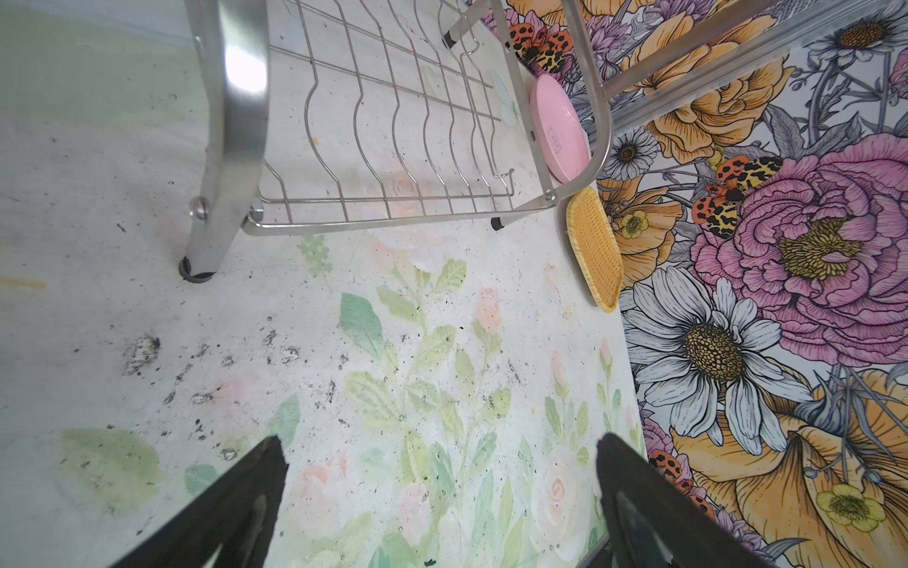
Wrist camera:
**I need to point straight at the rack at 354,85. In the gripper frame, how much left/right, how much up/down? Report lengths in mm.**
75 left; 100 up

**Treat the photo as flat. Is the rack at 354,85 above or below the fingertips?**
above

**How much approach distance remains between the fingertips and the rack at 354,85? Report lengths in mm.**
266

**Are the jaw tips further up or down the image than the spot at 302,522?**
up

